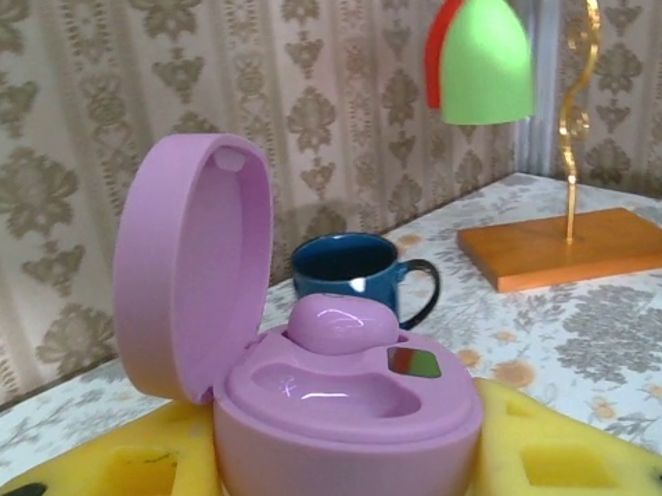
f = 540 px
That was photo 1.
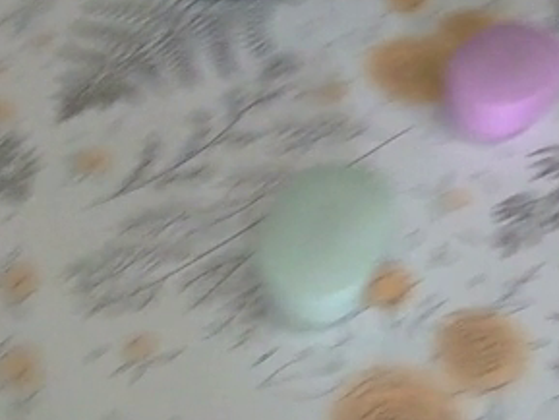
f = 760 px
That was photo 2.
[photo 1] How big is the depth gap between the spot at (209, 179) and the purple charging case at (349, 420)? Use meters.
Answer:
~0.024 m
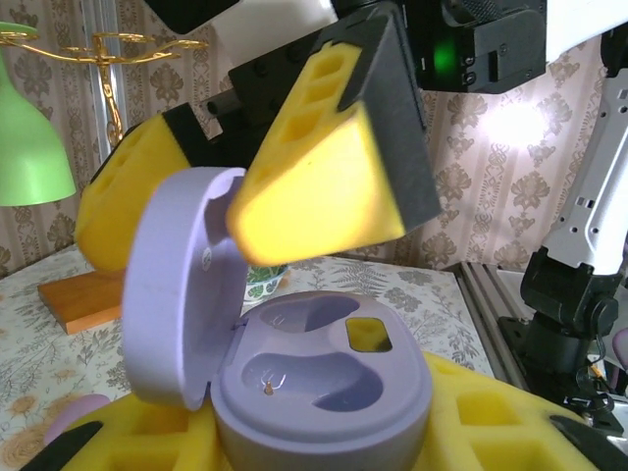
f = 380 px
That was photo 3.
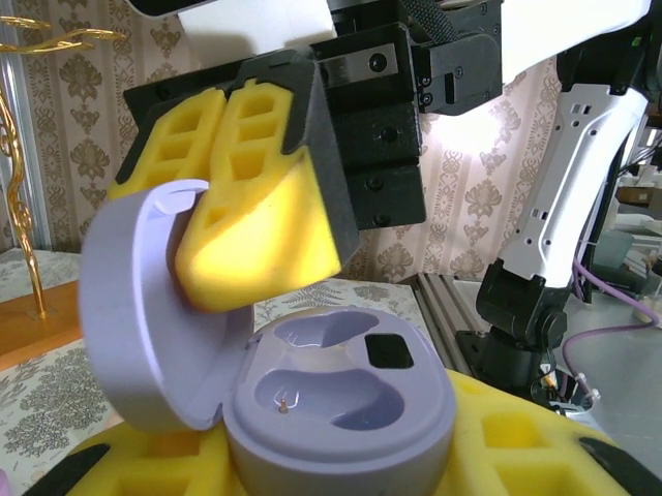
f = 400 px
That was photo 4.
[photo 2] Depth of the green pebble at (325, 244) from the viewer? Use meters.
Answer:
~0.256 m
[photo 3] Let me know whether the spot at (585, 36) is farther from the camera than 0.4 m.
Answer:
no
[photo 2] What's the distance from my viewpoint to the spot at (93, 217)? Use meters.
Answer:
~0.296 m
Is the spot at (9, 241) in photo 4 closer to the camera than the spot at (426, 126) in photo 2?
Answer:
no
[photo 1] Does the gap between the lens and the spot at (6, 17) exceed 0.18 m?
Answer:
yes
